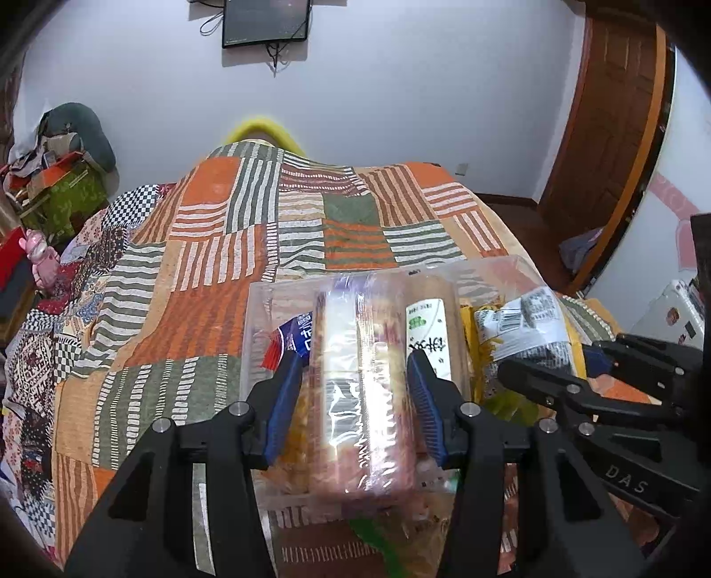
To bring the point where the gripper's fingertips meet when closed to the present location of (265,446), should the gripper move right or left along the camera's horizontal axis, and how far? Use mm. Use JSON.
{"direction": "left", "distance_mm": 25}

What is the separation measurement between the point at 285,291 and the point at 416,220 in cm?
38.8

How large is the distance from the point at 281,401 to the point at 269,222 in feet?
1.35

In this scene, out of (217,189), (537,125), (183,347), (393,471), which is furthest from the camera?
(537,125)

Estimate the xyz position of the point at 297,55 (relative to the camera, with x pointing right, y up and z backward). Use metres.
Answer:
(-0.278, 1.093, -0.919)

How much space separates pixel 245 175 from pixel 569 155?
215.3cm

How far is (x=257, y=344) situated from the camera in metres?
0.17

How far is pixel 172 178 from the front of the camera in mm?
1158

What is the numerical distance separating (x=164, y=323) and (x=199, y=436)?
12.87 inches

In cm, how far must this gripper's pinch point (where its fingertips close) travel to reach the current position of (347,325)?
2.4

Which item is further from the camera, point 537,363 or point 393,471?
point 537,363

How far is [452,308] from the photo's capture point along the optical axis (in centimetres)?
16.7

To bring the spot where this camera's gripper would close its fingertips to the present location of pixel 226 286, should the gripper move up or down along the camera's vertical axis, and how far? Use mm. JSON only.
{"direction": "up", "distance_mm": 37}

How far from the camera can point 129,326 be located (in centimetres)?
30.3

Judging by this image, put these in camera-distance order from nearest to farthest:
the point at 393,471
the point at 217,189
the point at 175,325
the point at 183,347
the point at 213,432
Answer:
the point at 213,432 → the point at 393,471 → the point at 183,347 → the point at 175,325 → the point at 217,189

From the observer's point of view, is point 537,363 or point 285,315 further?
point 285,315

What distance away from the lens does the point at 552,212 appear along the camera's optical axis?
1.70m

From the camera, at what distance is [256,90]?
0.99 meters

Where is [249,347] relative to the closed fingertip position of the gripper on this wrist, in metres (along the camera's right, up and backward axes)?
(-0.067, -0.002, -0.029)

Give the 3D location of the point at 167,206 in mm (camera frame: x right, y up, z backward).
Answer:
(-399, 170, -457)

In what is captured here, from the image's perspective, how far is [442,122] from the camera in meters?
1.34

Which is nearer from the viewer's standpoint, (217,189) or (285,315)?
(285,315)

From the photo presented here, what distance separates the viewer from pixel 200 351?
233mm

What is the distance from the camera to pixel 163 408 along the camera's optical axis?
18.1cm

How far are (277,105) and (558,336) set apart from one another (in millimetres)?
1429

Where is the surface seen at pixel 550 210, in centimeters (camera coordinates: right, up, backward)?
(154.7, 61.9, -171.3)

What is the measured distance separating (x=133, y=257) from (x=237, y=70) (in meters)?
1.11
